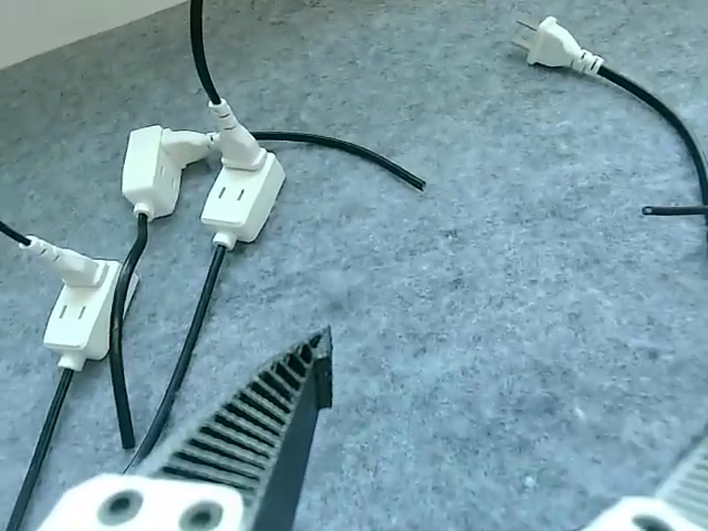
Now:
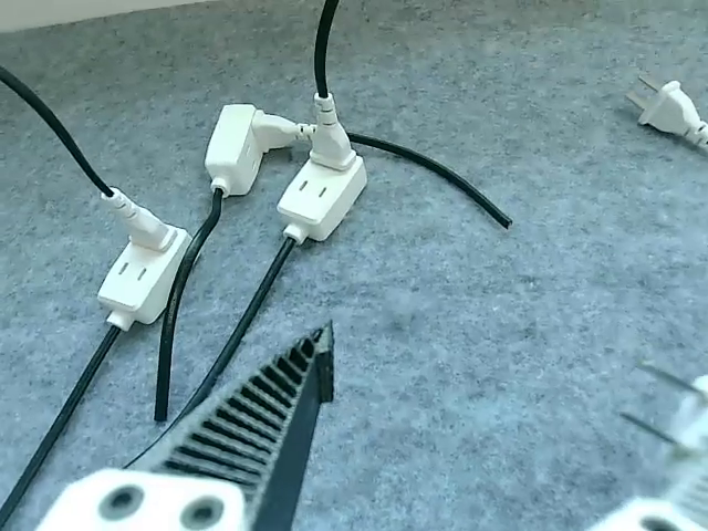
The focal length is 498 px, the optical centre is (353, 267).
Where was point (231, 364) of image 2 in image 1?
[187, 378]
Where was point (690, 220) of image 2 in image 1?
[589, 144]
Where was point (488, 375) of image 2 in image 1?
[428, 331]
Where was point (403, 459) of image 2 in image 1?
[362, 428]
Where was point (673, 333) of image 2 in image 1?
[588, 252]
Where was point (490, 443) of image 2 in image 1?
[439, 392]
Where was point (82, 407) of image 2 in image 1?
[51, 454]
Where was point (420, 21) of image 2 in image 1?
[311, 8]
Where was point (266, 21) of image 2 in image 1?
[160, 40]
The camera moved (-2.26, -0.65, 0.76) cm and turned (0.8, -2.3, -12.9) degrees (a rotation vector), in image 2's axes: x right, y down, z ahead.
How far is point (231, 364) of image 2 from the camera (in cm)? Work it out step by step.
In image 1: (187, 378)
Lens distortion: small
With the camera's turn undone = (187, 378) rotated by (-0.8, 2.3, 12.9) degrees = (187, 346)
Shift in x = 187 − 231 = -44 px
Pixels from centre = 187 − 353 = -166 px
Depth = (focal length × move right − pixels from centre × move ahead) / shift = (498 × (-2.26) − (-166) × 0.76) / (-44) = (-1125.48 − (-126.16)) / (-44) = -999.32 / (-44) = 22.7 cm
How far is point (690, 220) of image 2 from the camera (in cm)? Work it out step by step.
In image 1: (589, 144)
Lens distortion: small
With the camera's turn undone = (589, 144) rotated by (-0.8, 2.3, 12.9) degrees = (634, 208)
Shift in x = 634 − 690 = -56 px
Pixels from centre = 634 − 353 = 281 px
Depth = (focal length × move right − pixels from centre × move ahead) / shift = (498 × (-2.26) − 281 × 0.76) / (-56) = (-1125.48 − 213.56) / (-56) = -1339.04 / (-56) = 23.9 cm
